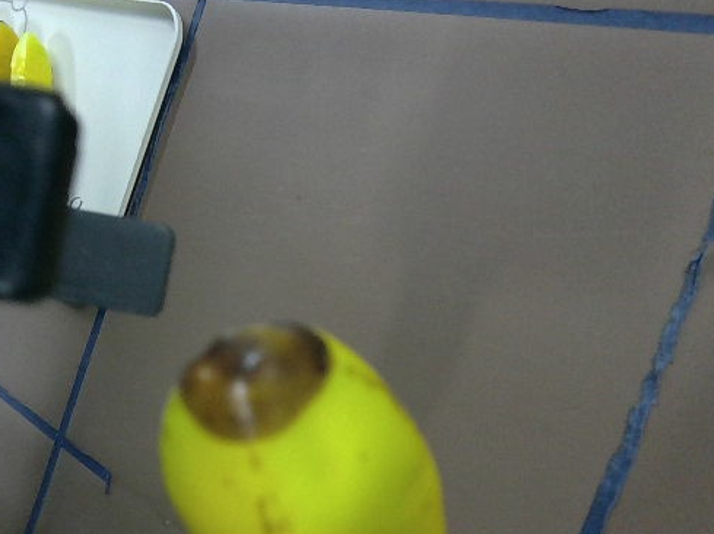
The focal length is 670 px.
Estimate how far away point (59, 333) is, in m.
0.605
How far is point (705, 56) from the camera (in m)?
0.331
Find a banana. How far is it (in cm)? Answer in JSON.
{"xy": [301, 476], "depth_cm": 9.1}
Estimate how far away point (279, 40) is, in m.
0.496
